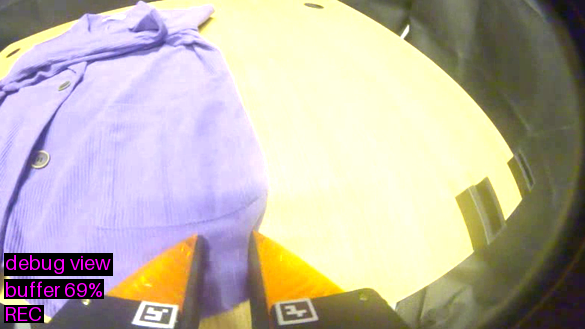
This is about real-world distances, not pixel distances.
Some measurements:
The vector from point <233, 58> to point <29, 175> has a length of 280 millimetres.
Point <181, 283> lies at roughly 85 millimetres from the camera.
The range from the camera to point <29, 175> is 110 millimetres.
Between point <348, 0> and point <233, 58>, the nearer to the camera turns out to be point <233, 58>.
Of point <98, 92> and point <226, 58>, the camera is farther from point <226, 58>.
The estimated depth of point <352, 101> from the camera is 254 millimetres.
